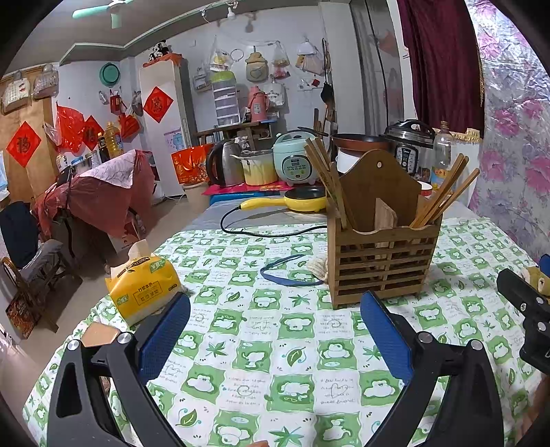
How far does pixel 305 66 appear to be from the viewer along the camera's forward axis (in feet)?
5.682

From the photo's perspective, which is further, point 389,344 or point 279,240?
point 279,240

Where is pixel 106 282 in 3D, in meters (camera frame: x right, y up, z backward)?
(-0.277, -0.078, -0.257)

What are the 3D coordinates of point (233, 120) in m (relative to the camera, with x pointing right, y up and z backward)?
(-0.426, 1.134, -1.853)

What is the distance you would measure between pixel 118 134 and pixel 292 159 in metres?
1.527

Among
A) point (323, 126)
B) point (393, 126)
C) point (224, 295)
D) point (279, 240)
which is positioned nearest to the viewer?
point (224, 295)

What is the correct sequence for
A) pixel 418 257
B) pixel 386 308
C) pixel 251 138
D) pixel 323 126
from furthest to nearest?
pixel 323 126, pixel 251 138, pixel 418 257, pixel 386 308

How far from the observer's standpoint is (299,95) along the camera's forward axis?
194.2 centimetres

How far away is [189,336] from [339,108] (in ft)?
7.452

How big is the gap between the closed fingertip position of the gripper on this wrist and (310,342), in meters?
0.138

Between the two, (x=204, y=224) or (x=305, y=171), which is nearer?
(x=204, y=224)

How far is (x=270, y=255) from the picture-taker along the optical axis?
41.1cm

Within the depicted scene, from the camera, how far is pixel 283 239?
1.528ft

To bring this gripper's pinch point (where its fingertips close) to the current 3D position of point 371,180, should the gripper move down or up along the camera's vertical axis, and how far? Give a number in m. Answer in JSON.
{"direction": "up", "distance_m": 0.105}

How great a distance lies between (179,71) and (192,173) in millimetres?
1279

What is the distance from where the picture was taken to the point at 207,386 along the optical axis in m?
0.176

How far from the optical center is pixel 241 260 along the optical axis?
40.7 centimetres

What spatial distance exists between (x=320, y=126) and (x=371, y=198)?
7.143ft

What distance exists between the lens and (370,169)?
242mm

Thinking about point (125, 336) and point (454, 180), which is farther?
point (454, 180)

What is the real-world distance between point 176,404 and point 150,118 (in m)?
2.655

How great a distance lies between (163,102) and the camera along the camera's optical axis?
5.761 feet

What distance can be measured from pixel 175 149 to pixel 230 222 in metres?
2.006

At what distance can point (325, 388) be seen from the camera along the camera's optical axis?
0.168 m

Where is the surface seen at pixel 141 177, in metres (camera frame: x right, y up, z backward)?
(-1.171, 0.498, -1.523)

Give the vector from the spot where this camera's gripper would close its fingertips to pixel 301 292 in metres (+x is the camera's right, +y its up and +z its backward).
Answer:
(0.038, -0.052, -0.177)

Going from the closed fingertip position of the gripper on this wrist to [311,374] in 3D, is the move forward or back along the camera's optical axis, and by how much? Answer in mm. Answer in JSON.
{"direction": "forward", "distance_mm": 55}
